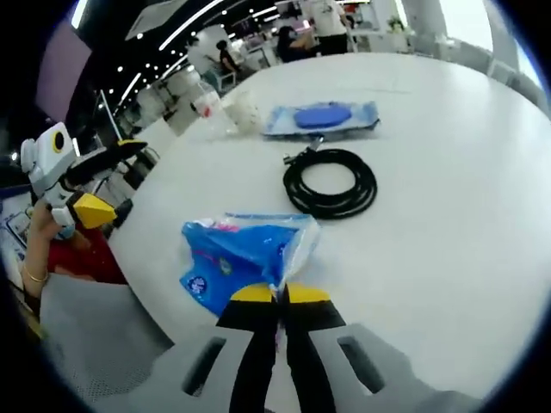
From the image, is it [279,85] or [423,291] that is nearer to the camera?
[423,291]

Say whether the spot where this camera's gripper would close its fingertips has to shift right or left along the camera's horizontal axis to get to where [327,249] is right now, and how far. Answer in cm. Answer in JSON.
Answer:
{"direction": "right", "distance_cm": 3.5}

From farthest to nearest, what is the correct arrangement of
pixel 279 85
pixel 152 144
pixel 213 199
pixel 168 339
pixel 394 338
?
pixel 152 144 > pixel 279 85 > pixel 213 199 > pixel 168 339 > pixel 394 338

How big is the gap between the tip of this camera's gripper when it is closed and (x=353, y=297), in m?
0.06

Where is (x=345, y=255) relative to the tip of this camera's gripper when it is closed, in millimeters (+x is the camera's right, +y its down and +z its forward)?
(50, -6, 29)

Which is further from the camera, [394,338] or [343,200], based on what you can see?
[343,200]

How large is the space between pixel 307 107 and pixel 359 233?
0.29m

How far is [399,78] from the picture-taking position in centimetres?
33.5

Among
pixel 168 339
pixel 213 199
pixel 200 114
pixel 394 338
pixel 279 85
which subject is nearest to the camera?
pixel 394 338

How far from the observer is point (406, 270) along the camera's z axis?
12.5 cm

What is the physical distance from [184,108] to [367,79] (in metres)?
4.79

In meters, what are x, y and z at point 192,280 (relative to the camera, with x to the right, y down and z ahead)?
(-0.088, 0.079, 0.157)

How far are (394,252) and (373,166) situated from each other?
0.11 meters

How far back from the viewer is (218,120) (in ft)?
1.25

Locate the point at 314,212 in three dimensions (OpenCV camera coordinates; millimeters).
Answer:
(37, 10, 188)

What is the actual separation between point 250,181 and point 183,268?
0.16 metres

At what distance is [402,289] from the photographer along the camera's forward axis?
4.61 inches

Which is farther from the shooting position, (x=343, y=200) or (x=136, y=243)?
(x=136, y=243)

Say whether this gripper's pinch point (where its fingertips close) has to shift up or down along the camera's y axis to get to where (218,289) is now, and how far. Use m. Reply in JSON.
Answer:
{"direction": "down", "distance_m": 0.022}

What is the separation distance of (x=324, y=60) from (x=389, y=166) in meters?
0.76

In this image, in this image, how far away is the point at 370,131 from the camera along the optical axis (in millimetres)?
244

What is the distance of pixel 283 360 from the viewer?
0.378 ft

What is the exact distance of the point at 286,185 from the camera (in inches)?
8.58

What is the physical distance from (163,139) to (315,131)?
1986mm

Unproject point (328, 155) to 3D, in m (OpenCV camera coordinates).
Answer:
(0.064, -0.063, 0.229)

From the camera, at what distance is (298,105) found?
37.4 centimetres

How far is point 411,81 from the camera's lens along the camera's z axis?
0.31 m
